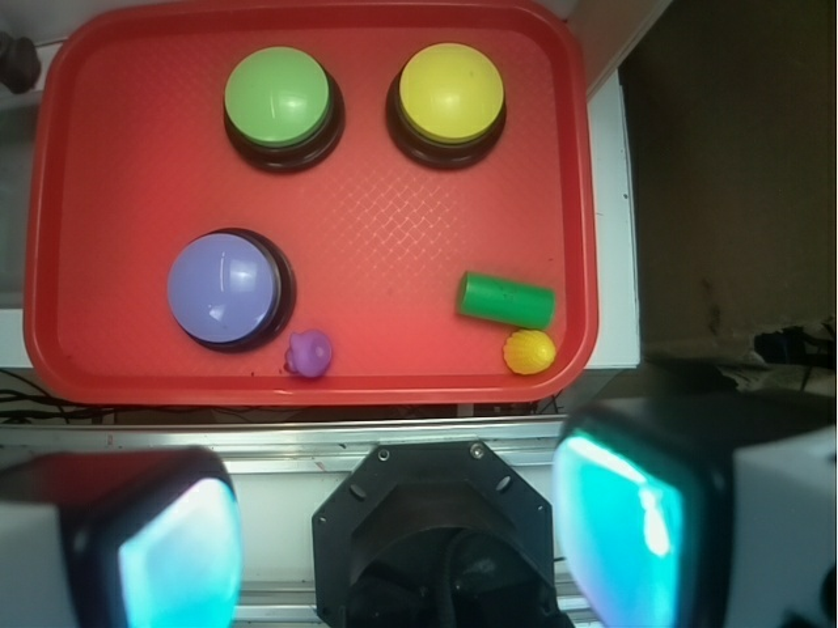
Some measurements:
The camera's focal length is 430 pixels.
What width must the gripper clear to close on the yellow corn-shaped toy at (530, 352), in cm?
I'd estimate 3.5cm.
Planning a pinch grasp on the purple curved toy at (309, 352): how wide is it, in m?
roughly 0.031m
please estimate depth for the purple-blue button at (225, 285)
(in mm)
Looks like 284mm.
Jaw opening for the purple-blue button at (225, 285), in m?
0.075m
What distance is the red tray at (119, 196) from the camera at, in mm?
About 318mm.
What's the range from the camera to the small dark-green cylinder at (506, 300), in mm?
I'd estimate 293mm.
